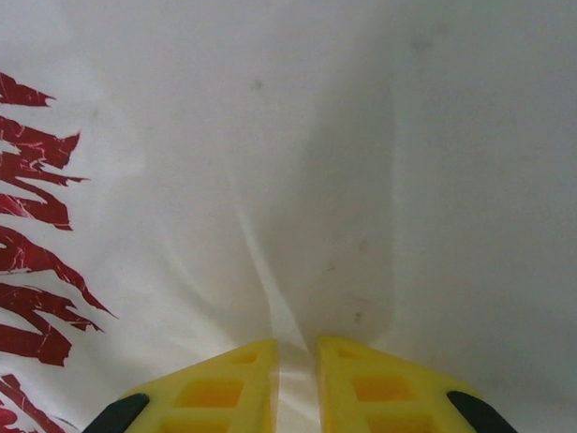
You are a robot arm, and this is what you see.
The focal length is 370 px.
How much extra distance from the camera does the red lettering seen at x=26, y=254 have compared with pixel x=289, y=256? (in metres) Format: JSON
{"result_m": 0.032}
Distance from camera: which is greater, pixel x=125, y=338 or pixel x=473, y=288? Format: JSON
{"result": "pixel x=125, y=338"}
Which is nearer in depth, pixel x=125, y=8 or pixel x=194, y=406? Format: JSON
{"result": "pixel x=194, y=406"}
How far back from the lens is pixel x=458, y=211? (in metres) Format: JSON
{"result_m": 0.078}
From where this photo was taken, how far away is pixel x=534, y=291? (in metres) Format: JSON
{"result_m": 0.076}
